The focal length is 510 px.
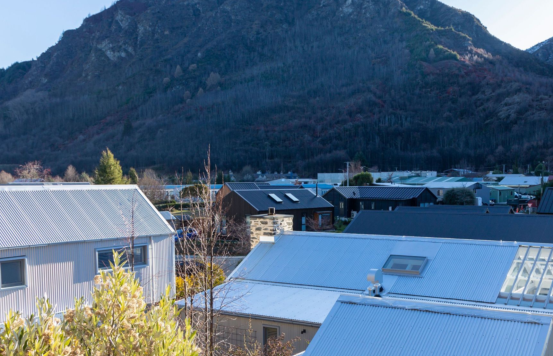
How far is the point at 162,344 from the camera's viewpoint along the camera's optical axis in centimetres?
504

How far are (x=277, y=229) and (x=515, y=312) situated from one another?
1147 cm

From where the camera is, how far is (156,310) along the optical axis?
5.34 meters

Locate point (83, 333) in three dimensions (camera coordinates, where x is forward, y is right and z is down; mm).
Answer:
(5488, -2003, 1638)

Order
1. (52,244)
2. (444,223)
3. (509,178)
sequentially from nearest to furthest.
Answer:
(52,244) → (444,223) → (509,178)

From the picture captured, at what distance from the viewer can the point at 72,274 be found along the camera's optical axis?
64.9 feet

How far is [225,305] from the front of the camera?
14711 millimetres

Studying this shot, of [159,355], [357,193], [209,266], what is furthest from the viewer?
[357,193]

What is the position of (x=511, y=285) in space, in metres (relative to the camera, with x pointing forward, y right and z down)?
(14.31, 7.01, 3.22)

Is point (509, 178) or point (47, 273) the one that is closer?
point (47, 273)

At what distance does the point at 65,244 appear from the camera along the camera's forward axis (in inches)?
769

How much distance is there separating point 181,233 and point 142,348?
1797 cm

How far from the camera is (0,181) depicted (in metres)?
73.3

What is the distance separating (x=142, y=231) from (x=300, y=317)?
385 inches

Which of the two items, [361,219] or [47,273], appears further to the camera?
[361,219]

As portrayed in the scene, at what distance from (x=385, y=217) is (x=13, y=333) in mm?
26255

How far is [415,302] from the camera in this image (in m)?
11.1

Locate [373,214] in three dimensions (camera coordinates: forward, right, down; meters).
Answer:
(29.89, 5.85, 2.21)

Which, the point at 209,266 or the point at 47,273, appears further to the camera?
the point at 47,273

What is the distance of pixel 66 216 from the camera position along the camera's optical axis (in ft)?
67.1

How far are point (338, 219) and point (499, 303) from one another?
36.4 m

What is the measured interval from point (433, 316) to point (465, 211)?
2242 cm

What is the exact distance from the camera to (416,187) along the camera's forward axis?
53.3m
